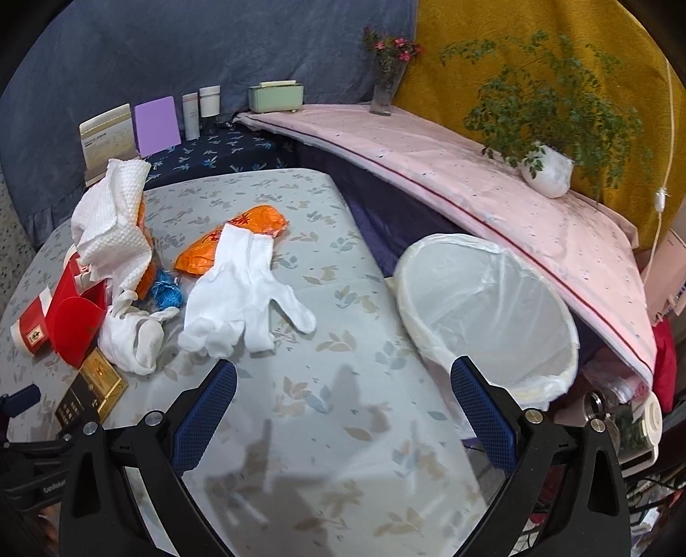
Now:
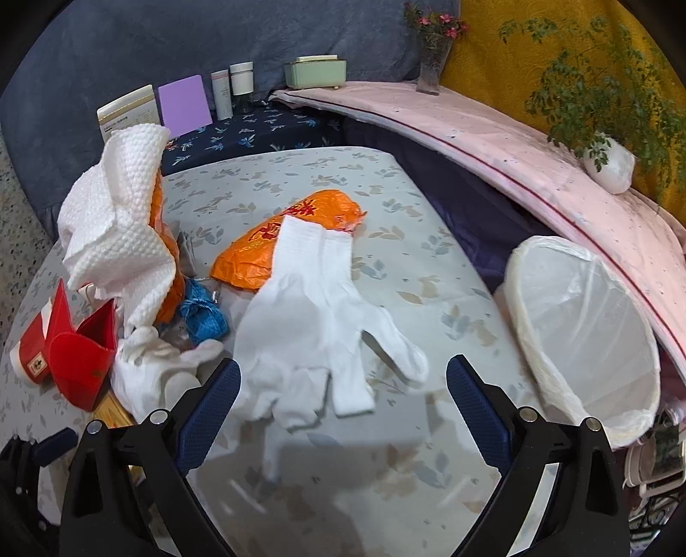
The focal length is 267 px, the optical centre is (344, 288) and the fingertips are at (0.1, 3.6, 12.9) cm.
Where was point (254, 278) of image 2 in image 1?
[202, 266]
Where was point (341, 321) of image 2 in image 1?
[257, 293]
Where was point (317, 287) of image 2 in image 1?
[244, 272]
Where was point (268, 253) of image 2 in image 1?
[212, 249]
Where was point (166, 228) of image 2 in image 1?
[146, 230]
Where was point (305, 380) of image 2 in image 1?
[229, 328]
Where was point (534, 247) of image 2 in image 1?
[433, 242]
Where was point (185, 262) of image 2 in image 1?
[156, 259]
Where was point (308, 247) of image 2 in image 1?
[240, 245]
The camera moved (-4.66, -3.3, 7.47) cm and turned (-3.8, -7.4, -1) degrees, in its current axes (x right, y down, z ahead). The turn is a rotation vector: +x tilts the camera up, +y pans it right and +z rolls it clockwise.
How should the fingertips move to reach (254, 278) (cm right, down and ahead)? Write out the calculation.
In image 1: (202, 266)
Lens distortion: too large to triangulate
Depth ~ 18.0 cm
Right of the camera ~ -6.4 cm
Down from the camera ~ -0.7 cm
From the fingertips = (right, down, depth) - fingertips = (-6.4, -0.7, 18.0) - (0.1, 3.6, 12.9) = (-6.5, -4.3, 5.1) cm
Would the fingertips close on that exact spot? no
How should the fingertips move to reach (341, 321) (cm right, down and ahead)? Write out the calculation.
In image 1: (257, 293)
Lens distortion: too large to triangulate
Depth ~ 16.8 cm
Right of the camera = (x - centre x) * depth / focal length = (341 - 344) * 16.8 / 267 = -0.2 cm
Down from the camera = (y - centre y) * depth / focal length = (321 - 288) * 16.8 / 267 = 2.1 cm
From the fingertips = (right, down, depth) - fingertips = (-0.2, 2.1, 16.8) - (0.1, 3.6, 12.9) = (-0.3, -1.5, 3.9) cm
Would the fingertips close on that exact spot? no
